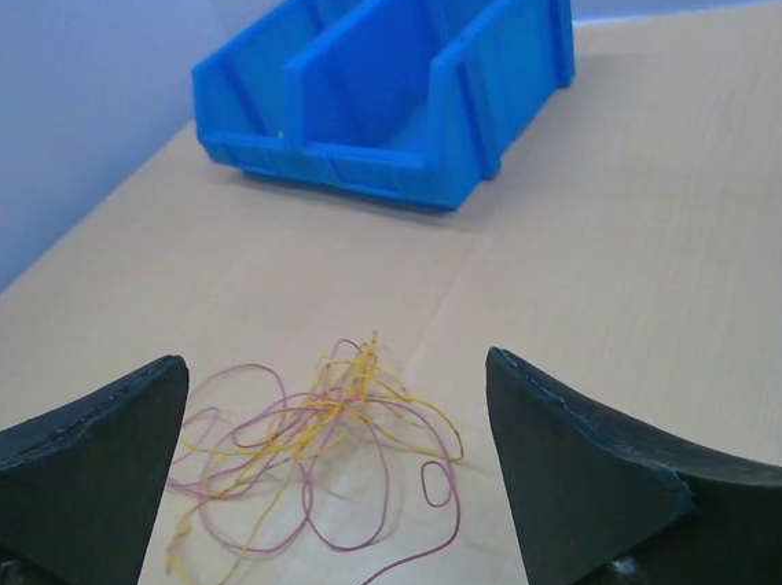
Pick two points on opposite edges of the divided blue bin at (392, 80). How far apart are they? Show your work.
True size: about 34.5 cm
Opposite edges: (194, 86), (558, 86)
Size in pixels = 558 - 194 = 364 px
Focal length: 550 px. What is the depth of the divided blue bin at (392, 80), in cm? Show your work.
Distance from the camera = focal length * true size / size in pixels = 550 * 34.5 / 364 = 52.1 cm
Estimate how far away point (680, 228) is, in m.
0.331
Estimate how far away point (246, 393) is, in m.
0.366
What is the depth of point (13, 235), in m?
0.647
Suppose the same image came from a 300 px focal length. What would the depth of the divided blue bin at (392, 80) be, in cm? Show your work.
Distance from the camera = focal length * true size / size in pixels = 300 * 34.5 / 364 = 28.4 cm
